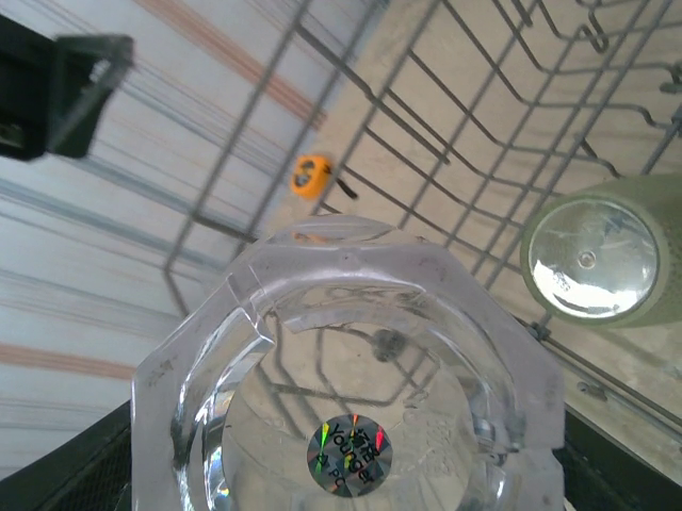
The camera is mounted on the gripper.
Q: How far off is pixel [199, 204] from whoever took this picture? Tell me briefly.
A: I'd say 25.6 inches.
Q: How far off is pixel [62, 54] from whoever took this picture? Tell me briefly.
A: I'd say 8.8 inches.
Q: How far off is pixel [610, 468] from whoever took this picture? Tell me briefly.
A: I'd say 2.7 inches.
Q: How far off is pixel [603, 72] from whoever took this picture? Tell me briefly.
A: I'd say 13.5 inches.
